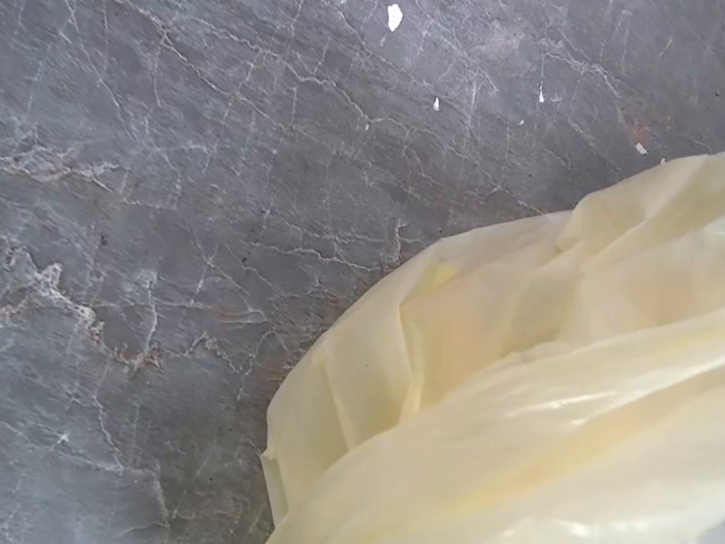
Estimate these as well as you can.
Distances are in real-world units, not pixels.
[INFO] pixel [274, 342] to pixel [9, 385] dist: 7.3 centimeters
[INFO] far object pixel [70, 60] vs pixel [274, 60]: pixel [274, 60]
[INFO] pixel [206, 380] depth value: 15.6 centimeters
